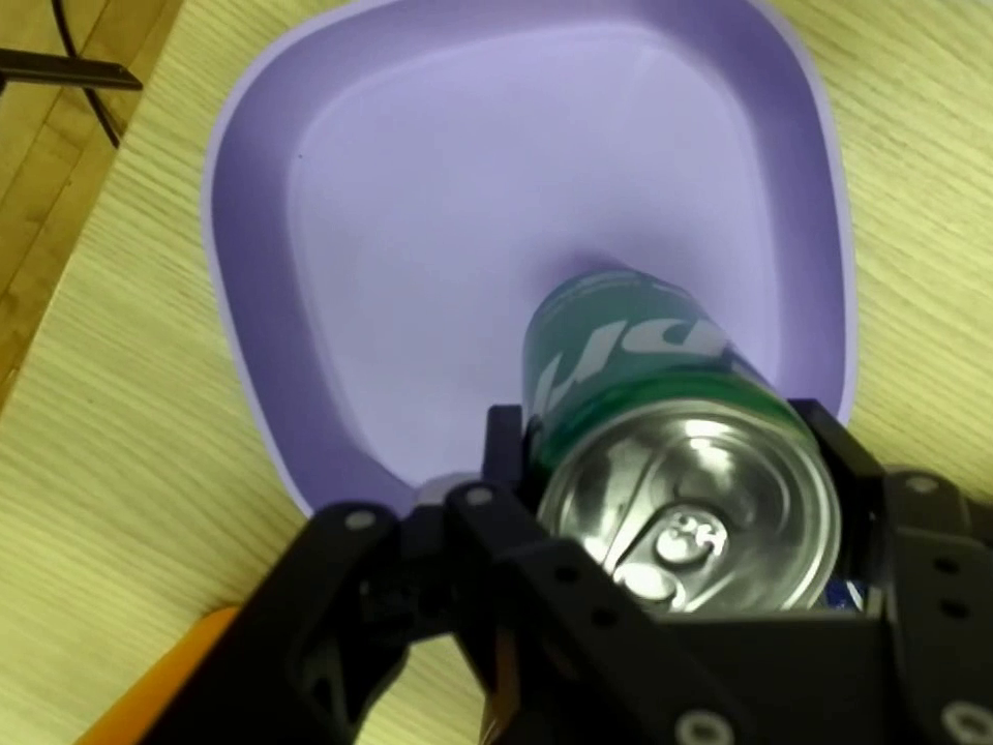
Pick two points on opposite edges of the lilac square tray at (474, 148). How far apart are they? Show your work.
Physical size ≈ 18.7 cm
Edge pixels: (217, 291), (838, 158)
Size in pixels = √((838 - 217)² + (291 - 158)²) = 635 px
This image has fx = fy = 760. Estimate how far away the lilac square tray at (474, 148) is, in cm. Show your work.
Distance from the camera = focal length × physical size / size in pixels = 760 × 18.7 / 635 = 22.4 cm
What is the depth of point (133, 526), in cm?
29.0
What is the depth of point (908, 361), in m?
0.24
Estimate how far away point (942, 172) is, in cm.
22.7
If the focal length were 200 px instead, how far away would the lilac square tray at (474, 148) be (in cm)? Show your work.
Distance from the camera = focal length × physical size / size in pixels = 200 × 18.7 / 635 = 5.9 cm
